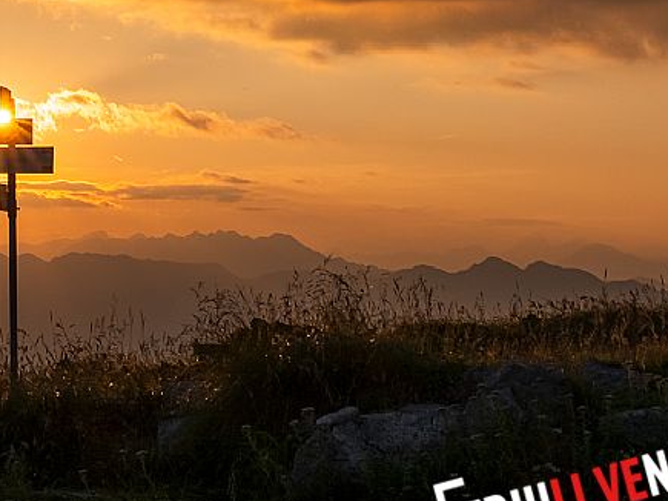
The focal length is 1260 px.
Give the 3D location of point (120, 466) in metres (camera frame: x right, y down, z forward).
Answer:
(-1.51, 1.52, 8.93)

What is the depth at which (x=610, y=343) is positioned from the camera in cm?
1333

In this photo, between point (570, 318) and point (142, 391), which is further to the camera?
point (570, 318)

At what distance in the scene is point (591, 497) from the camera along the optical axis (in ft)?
24.6

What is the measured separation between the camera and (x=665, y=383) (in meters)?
9.05

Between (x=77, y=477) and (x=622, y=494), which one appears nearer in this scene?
(x=622, y=494)

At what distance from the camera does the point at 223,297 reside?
1107 centimetres

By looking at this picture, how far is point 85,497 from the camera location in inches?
322

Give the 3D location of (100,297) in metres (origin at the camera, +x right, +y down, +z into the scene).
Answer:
(-2.52, 0.52, 13.56)

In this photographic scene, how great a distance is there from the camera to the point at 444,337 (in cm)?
1237

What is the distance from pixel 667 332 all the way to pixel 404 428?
6182mm

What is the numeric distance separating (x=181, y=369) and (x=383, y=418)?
332 centimetres

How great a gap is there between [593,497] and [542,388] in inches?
51.3

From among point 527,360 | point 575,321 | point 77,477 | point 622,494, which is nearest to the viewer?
point 622,494

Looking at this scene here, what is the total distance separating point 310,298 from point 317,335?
125cm

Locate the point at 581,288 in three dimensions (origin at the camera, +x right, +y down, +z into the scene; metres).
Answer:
(2.76, 0.41, 14.91)

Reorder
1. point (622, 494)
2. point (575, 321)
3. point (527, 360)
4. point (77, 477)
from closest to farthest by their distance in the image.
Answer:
point (622, 494)
point (77, 477)
point (527, 360)
point (575, 321)

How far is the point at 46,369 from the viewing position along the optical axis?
10617mm

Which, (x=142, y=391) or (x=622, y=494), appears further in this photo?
(x=142, y=391)

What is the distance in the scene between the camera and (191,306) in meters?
11.4

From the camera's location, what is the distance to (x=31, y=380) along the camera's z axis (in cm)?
998

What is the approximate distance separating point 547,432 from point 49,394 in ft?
12.7

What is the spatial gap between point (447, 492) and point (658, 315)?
7.43 metres
